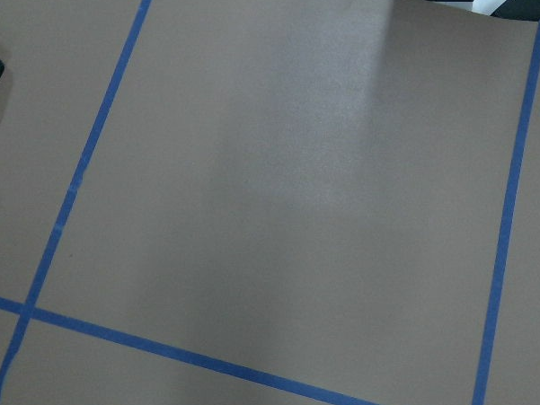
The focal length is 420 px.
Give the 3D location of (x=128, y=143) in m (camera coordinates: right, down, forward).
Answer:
(-0.137, -0.058, 0.404)

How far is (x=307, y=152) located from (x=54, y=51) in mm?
279

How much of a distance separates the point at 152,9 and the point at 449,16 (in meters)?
0.309

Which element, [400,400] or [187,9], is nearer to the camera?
[400,400]

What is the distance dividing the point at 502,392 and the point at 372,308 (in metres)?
0.130

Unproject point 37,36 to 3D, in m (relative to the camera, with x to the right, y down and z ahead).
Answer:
(-0.241, -0.172, 0.430)

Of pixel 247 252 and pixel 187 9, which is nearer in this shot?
pixel 247 252

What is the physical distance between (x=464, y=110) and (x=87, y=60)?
381mm

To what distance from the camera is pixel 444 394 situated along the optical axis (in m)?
0.355

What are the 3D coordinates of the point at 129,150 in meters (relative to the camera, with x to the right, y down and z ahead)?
(-0.136, -0.050, 0.403)

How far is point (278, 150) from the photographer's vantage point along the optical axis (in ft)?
1.315

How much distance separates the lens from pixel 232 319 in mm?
369

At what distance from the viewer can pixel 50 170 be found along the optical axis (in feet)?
1.311

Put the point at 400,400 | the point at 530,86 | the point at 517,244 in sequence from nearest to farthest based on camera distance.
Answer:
the point at 400,400, the point at 517,244, the point at 530,86

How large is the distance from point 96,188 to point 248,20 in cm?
22.8

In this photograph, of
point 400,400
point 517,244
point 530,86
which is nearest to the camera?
point 400,400

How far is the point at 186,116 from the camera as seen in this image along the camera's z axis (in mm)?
409

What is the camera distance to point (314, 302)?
0.371 meters

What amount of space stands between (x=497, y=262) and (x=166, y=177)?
31.6 centimetres

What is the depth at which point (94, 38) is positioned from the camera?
0.428m

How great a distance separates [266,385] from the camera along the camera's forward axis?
0.358 meters

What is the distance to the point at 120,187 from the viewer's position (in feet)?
1.297

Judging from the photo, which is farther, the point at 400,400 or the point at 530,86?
the point at 530,86
